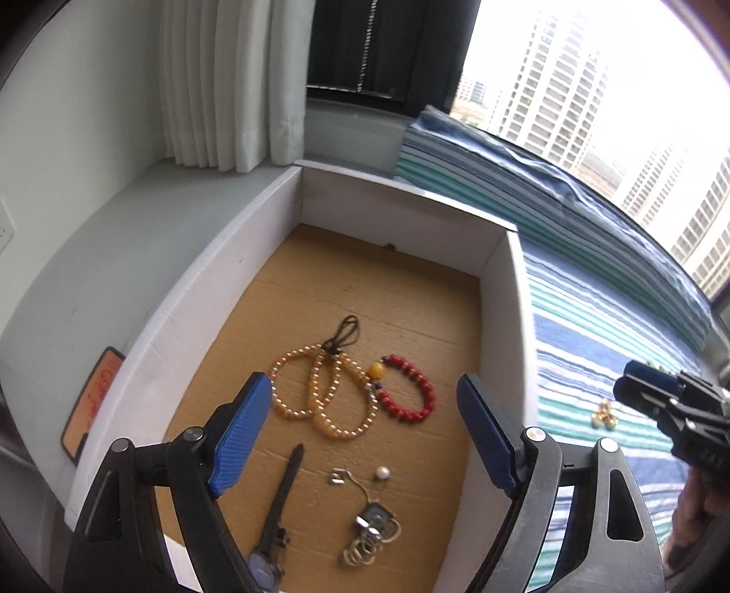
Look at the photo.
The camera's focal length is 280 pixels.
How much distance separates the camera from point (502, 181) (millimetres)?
Close to 450mm.
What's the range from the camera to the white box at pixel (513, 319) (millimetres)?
The depth is 251mm.
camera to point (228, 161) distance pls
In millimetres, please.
470mm, roughly.
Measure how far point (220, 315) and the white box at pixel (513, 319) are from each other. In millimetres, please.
That's roughly 307mm.
